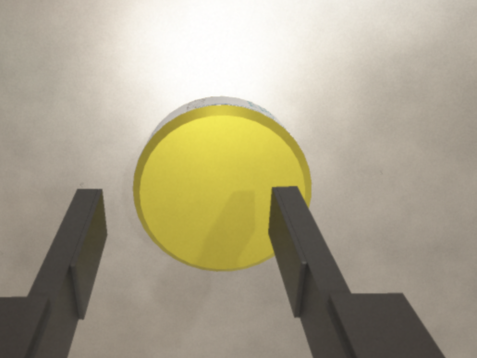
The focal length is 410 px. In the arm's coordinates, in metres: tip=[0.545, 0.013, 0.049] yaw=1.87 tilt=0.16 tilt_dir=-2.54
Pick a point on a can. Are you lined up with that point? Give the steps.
Can: at (216, 182)
Where the gripper would land: (190, 181)
Error right in the picture: about 0.012 m
Error up in the picture: about -0.001 m
Picture right, in the arm's axes = (cos(yaw), sin(yaw)) = (cos(1.87), sin(1.87)) = (-0.295, 0.956)
Picture up, in the arm's axes = (-sin(yaw), cos(yaw)) = (-0.956, -0.295)
Move = error right * picture right + error up * picture up = 0.012 * (-0.295, 0.956) + (-0.001) * (-0.956, -0.295) = (-0.003, 0.012) m
Target = tip + move = (0.545, 0.013) + (-0.003, 0.012) = (0.542, 0.025) m
Distance to move = sqrt((-0.003)^2 + 0.012^2) = 0.012 m
Lined up (within 0.02 m)? 0.012 < 0.02, so yes
